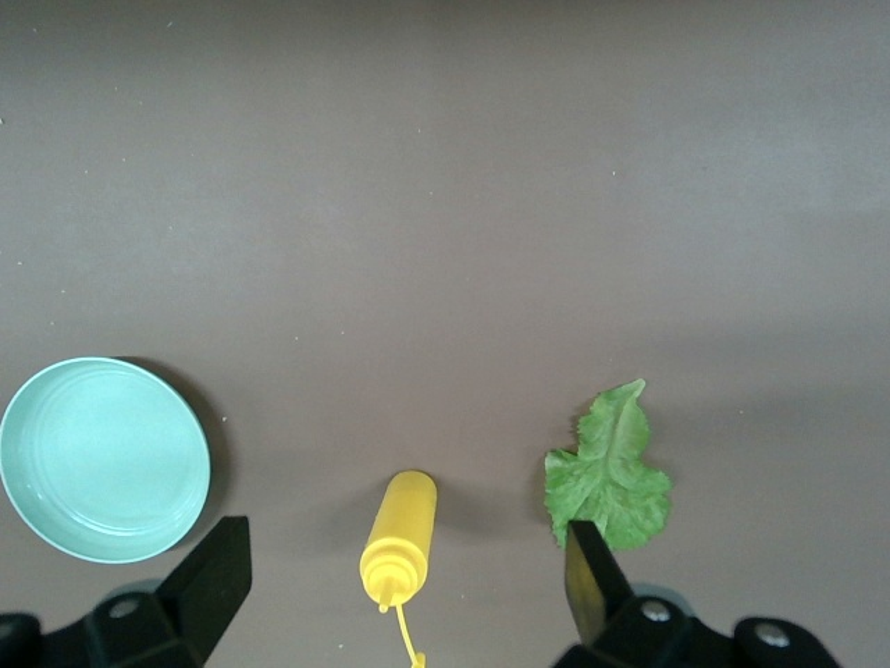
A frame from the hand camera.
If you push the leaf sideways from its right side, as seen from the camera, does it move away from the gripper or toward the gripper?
Toward the gripper
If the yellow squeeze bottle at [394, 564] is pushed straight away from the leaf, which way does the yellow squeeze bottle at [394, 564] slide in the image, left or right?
Left
